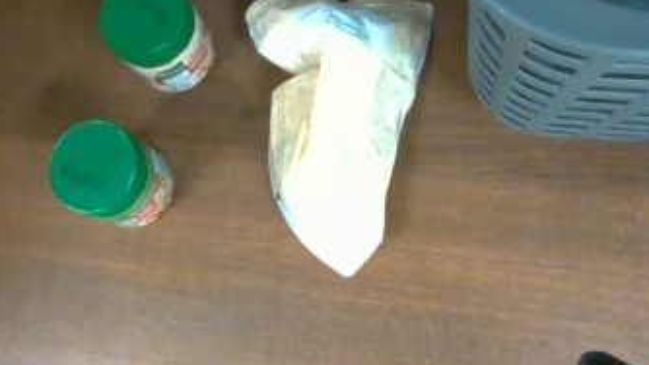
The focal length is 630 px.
(1) Need depth of pixel (x=288, y=24) from the camera. I need it in cm. Answer in JSON.
Solution: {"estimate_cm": 45.6}
(2) Let me know the depth of the pale crumpled pouch at pixel (x=341, y=125). I need it in cm. Answer in JSON.
Solution: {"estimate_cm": 43.2}
(3) Under 100 cm from the camera, pixel (x=393, y=233)? Answer in JSON.
Solution: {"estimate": true}
(4) How far is pixel (x=585, y=193) from me, looking through this camera? I need it in cm. Answer in JSON.
Solution: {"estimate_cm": 46.1}
(5) Would pixel (x=80, y=92) be more than 20 cm from the camera in this shot? Answer in JSON.
Solution: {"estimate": true}
(6) Need depth of pixel (x=358, y=309) from the camera. I need it in cm. Answer in JSON.
Solution: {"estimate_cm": 46.1}
